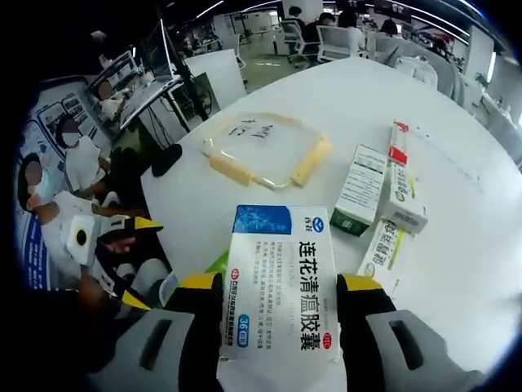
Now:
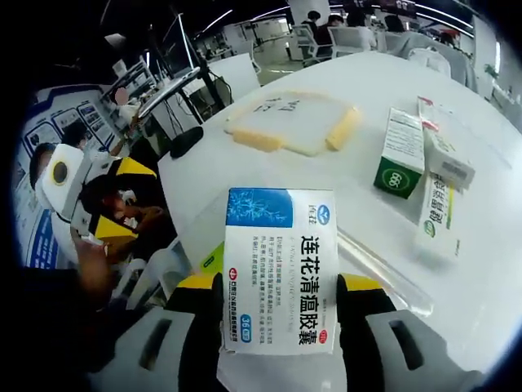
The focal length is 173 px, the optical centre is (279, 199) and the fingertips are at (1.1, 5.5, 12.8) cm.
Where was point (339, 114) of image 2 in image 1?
[308, 146]
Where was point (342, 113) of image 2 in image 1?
[311, 146]
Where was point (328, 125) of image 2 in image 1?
[296, 158]
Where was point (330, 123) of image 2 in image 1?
[298, 156]
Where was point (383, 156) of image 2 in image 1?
[336, 207]
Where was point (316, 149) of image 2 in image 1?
[282, 185]
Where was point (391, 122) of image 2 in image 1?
[354, 165]
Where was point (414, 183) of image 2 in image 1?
[364, 229]
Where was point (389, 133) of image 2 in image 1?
[348, 180]
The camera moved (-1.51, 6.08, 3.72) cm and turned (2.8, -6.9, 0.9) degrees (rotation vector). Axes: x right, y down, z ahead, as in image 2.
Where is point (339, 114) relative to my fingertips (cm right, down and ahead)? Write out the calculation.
Same point in image 1: (308, 146)
Lens distortion: too large to triangulate
Estimated depth ≈ 25.9 cm
Right of the camera ≈ 10.4 cm
Down from the camera ≈ -14.5 cm
From the fingertips = (right, down, depth) - fingertips = (10.4, -14.5, 25.9) - (1.1, 5.5, 12.8) = (9.3, -20.0, 13.1) cm
Between the fingers? no
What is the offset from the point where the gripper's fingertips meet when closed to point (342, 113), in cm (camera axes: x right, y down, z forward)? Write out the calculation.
Same point in image 1: (311, 146)
Lens distortion: too large to triangulate
Estimated depth ≈ 25.9 cm
Right of the camera ≈ 10.9 cm
Down from the camera ≈ -14.7 cm
From the fingertips = (right, down, depth) - fingertips = (10.9, -14.7, 25.9) - (1.1, 5.5, 12.8) = (9.8, -20.2, 13.1) cm
Between the fingers? no
